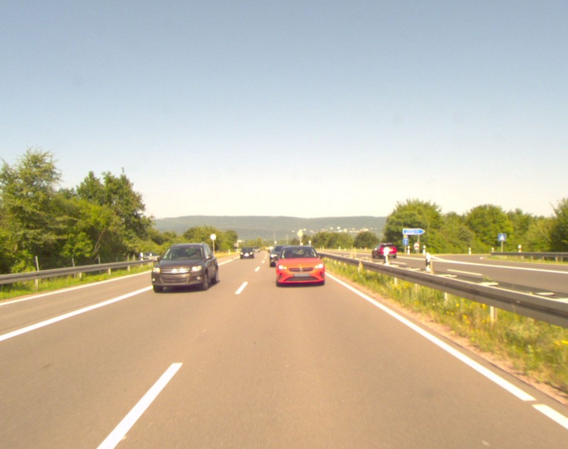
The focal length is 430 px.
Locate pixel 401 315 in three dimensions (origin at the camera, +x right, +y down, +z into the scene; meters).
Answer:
(2.48, 1.94, 9.01)

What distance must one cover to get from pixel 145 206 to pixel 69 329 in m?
38.5

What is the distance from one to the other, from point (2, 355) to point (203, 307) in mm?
5075

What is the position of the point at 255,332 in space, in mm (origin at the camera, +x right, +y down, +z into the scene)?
(-541, 2034, 7963)

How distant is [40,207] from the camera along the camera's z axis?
69.1ft

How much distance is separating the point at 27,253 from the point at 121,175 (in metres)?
24.5

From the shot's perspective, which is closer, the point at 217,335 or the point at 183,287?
the point at 217,335

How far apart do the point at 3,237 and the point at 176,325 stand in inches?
608

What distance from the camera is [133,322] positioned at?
374 inches

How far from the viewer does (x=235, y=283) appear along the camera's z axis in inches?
713

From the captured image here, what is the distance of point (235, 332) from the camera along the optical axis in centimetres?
797

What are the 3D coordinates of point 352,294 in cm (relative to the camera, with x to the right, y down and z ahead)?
(200, 210, 1265)

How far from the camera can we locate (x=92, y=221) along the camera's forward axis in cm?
2808

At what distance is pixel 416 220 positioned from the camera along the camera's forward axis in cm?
6412

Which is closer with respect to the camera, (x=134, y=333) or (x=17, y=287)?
(x=134, y=333)

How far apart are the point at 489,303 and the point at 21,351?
7518mm

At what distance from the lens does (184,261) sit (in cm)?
1489

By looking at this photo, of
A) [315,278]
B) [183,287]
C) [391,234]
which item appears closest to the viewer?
[183,287]

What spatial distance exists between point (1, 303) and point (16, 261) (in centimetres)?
848

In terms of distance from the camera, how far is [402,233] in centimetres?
6756

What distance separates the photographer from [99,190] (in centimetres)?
4355

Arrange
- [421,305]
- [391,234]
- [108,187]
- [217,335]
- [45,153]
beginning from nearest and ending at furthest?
[217,335] → [421,305] → [45,153] → [108,187] → [391,234]

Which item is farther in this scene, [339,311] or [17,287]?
[17,287]
